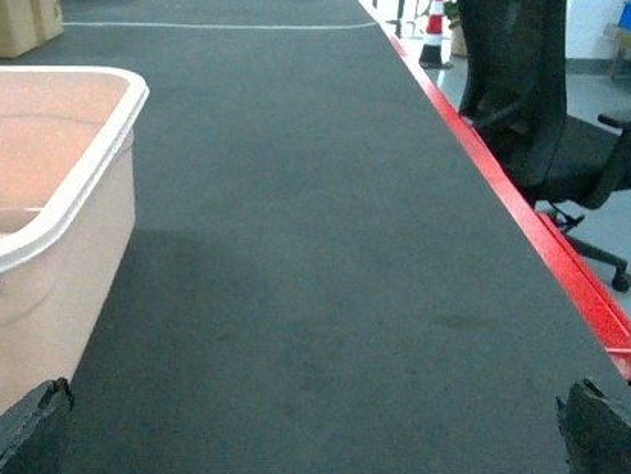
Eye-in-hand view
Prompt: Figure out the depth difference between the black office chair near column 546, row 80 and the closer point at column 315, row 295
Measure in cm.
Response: 109.1 cm

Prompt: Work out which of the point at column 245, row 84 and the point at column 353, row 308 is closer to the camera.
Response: the point at column 353, row 308

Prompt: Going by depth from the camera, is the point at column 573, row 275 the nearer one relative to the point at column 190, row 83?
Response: yes

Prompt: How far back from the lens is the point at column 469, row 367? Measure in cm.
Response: 44.2 cm

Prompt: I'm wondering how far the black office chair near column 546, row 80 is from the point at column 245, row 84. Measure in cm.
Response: 89.1 cm

